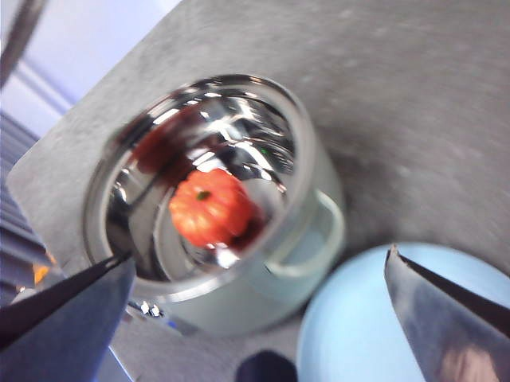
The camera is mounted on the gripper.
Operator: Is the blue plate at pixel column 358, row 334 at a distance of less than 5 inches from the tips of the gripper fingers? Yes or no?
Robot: no
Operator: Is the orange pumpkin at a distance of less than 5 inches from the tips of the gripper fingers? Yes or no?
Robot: no
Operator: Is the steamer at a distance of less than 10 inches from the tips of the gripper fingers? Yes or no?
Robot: yes
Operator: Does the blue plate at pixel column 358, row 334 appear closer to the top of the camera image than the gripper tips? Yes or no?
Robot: no
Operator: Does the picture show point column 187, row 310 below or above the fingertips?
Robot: below
